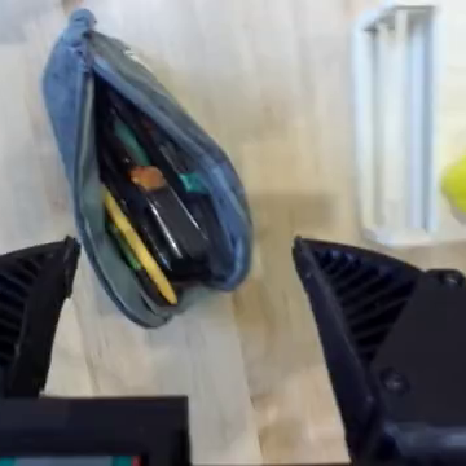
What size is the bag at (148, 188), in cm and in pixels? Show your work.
Physical size ≈ 23.1 cm
Edge pixels: (67, 26), (202, 296)
Apparent size = √((202 − 67)² + (296 − 26)²) = 302 px
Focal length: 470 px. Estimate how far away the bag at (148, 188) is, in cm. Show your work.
Depth = focal length × physical size ÷ apparent size = 470 × 23.1 ÷ 302 = 36.0 cm
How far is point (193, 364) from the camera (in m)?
0.425
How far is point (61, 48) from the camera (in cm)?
33.2
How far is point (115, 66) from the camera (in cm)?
31.1
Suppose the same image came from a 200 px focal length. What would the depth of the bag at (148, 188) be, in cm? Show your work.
Depth = focal length × physical size ÷ apparent size = 200 × 23.1 ÷ 302 = 15.3 cm
